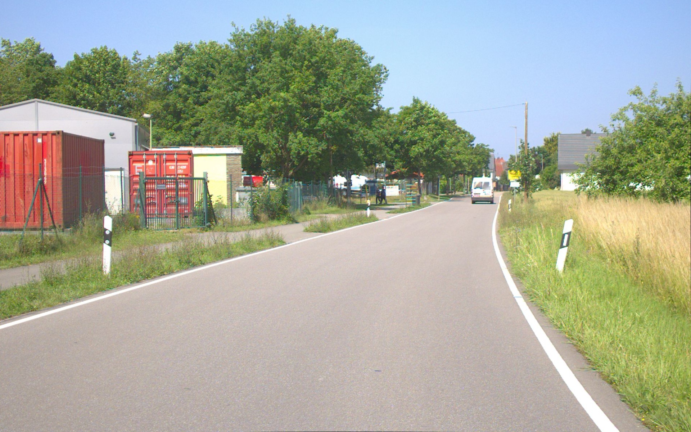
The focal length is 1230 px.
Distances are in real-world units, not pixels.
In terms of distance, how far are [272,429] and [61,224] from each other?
85.3ft

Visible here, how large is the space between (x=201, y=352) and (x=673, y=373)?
424 centimetres

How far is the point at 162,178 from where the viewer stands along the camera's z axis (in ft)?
156

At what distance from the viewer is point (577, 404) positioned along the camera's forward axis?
868 centimetres

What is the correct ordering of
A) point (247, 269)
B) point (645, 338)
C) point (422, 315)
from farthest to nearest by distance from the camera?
point (247, 269) > point (422, 315) > point (645, 338)

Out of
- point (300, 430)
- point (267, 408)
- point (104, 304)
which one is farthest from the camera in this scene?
point (104, 304)

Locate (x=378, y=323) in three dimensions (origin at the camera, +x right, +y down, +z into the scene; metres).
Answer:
(0.40, 1.25, 13.95)

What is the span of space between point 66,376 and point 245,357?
1.72 metres

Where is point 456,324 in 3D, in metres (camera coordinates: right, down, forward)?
(1.27, 1.26, 13.90)

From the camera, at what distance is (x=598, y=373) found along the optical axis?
10.2 m

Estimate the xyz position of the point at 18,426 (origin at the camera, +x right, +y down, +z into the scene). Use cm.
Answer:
(-206, 135, 783)

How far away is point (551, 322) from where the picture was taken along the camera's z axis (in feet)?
46.4

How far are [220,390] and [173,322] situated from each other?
16.1ft

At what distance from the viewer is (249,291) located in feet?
59.4

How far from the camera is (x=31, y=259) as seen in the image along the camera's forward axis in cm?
2435

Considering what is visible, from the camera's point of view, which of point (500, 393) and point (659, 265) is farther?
point (659, 265)

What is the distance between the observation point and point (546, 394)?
9.14 metres

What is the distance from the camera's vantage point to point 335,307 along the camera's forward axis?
15.6 metres

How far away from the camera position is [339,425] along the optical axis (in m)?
8.00

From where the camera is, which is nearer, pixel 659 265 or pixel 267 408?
pixel 267 408

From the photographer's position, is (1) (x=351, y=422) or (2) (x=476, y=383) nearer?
(1) (x=351, y=422)

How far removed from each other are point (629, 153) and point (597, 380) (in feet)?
111

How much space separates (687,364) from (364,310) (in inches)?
238
